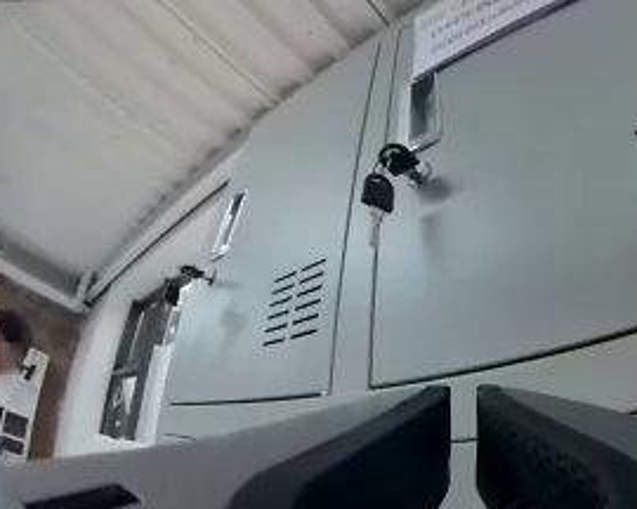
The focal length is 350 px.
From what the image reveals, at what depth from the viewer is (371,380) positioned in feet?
0.660

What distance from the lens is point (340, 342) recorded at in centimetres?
23.3

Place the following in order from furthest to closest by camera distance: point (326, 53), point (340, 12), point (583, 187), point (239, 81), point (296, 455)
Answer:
point (239, 81)
point (326, 53)
point (340, 12)
point (583, 187)
point (296, 455)

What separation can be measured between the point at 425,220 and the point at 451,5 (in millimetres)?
301

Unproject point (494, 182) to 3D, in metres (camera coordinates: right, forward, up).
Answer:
(0.100, 0.188, 0.042)

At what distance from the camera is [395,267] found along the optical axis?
223mm

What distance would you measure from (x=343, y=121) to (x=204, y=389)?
0.298 m

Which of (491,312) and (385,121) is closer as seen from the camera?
(491,312)

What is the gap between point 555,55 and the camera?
189mm

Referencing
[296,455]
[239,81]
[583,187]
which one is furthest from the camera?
[239,81]

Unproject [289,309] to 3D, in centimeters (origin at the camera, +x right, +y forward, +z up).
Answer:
(-2.3, 29.4, -4.3)

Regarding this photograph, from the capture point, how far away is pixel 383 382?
193mm

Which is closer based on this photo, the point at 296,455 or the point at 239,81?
the point at 296,455

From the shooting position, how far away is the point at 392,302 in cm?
21.2

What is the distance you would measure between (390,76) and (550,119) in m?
0.219

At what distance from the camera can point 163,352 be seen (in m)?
2.712

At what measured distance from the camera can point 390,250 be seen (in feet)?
0.762

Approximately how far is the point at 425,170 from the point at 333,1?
146.9cm

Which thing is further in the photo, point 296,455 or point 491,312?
point 491,312

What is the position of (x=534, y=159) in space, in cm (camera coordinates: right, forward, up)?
(11.9, 17.2, 5.4)

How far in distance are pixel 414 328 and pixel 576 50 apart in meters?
0.220

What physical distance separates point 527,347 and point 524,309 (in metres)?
0.018

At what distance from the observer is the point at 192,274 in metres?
0.436
